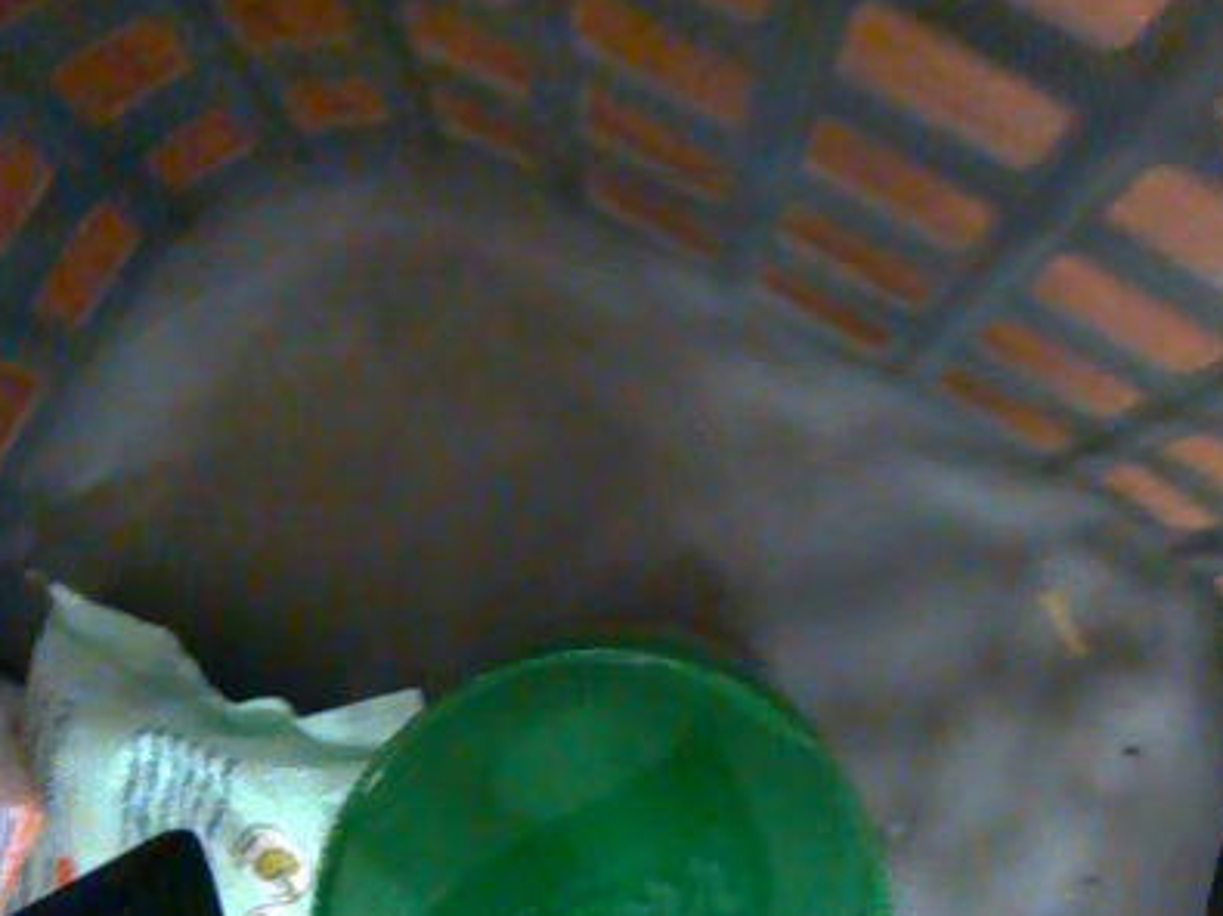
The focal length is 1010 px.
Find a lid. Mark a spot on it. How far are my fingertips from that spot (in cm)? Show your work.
Where the fingertips would meet: at (709, 883), depth ≈ 9.5 cm
Lid: at (605, 905), depth ≈ 11.5 cm
Ahead = object depth - fingertip depth = 11.5 - 9.5 = 2.0 cm
Right of the fingertips ≈ -1.2 cm
Down from the fingertips ≈ 0.9 cm
Straight-line distance = √(ahead² + right² + down²) = √(2.0² + (-1.2)² + 0.9²) = 2.5 cm
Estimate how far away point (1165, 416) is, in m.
0.155
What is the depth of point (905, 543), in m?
0.200
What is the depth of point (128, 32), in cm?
14.9
